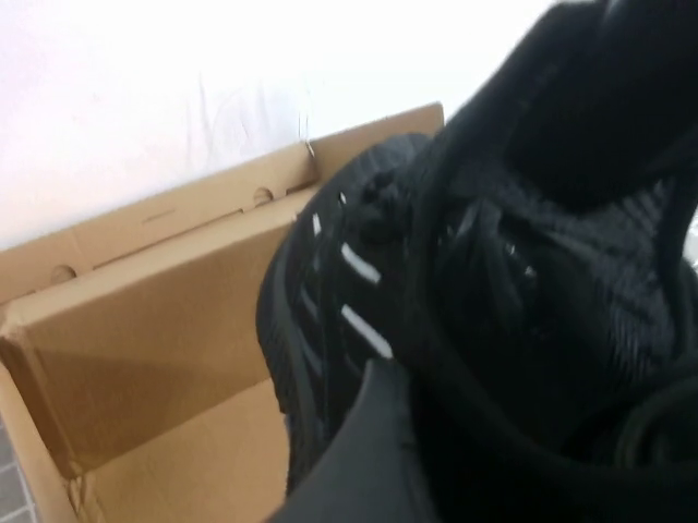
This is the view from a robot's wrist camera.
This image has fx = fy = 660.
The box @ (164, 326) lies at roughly 15.8 in from the camera.
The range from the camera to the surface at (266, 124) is 23.8 in.
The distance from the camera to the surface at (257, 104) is 23.2 in.
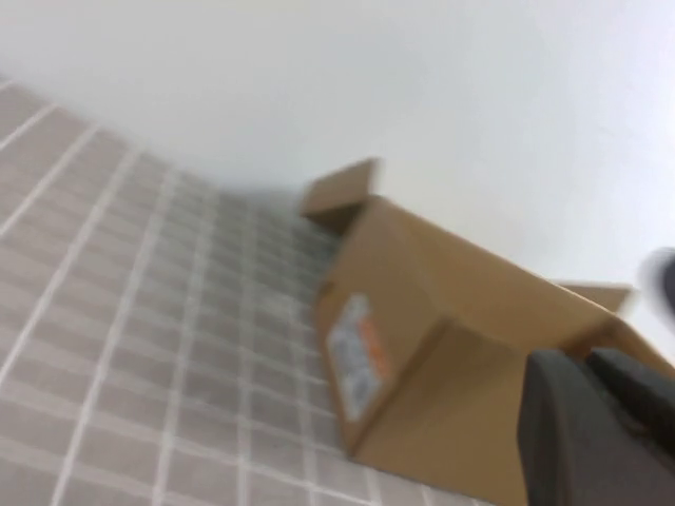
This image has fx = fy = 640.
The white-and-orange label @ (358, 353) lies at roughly 19.2 in from the camera.
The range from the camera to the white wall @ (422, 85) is 29.0 in.
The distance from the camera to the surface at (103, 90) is 27.8 in.
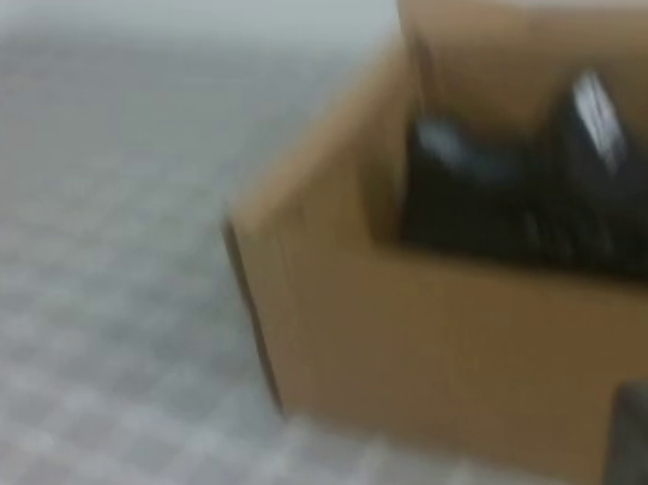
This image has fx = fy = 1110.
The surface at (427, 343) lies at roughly 20.7 in from the camera.
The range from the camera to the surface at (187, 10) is 42.1 in.
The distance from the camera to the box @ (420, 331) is 20.6 in.
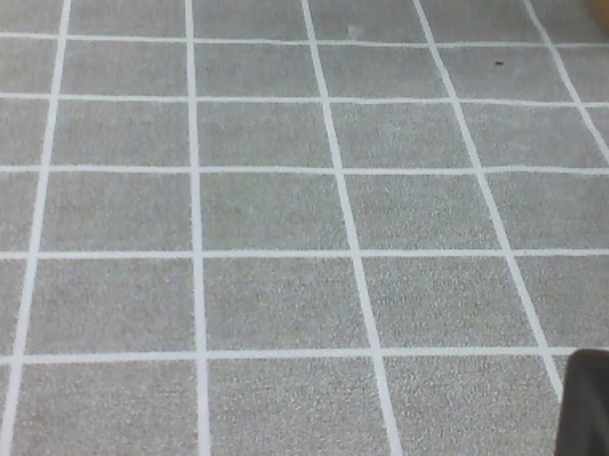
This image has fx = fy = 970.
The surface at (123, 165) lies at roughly 12.6 in from the camera.
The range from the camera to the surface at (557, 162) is 13.6 in.
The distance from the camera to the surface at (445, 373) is 10.6 in.
